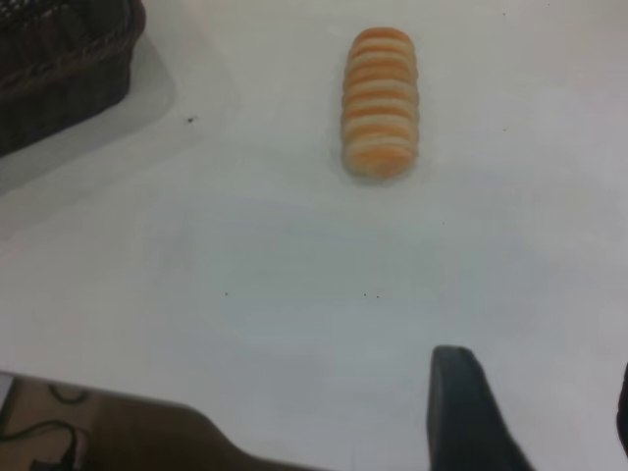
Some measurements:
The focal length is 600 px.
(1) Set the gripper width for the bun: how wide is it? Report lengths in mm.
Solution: About 63mm, judging by the image.
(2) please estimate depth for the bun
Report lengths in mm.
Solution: 478mm, roughly.
